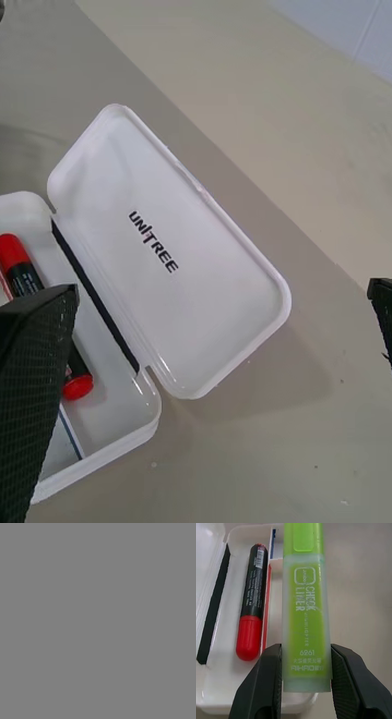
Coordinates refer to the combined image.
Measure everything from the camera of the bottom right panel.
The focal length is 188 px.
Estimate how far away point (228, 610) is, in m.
0.169
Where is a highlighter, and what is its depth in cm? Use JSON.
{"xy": [306, 612], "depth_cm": 9.7}
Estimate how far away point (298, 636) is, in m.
0.095
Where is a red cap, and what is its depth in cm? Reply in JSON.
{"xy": [248, 640], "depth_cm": 13.4}
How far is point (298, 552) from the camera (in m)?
0.107
